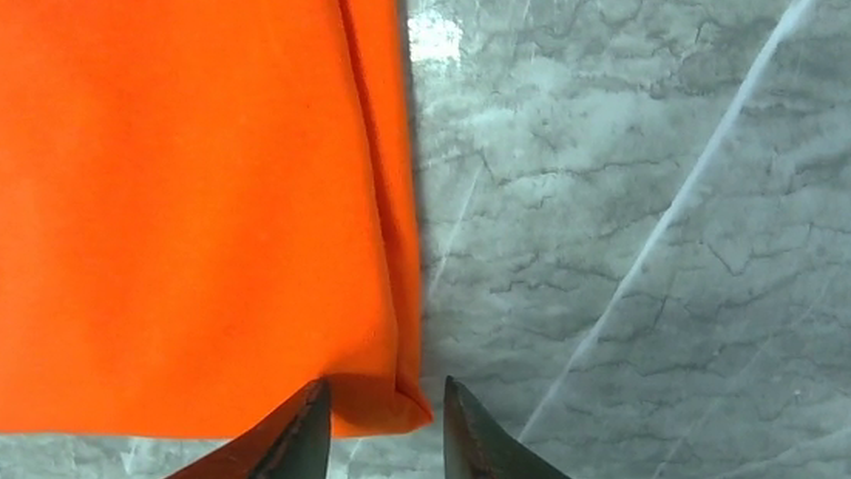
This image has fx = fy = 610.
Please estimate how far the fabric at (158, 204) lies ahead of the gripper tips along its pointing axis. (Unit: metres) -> 0.036 m
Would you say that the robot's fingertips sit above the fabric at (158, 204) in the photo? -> no
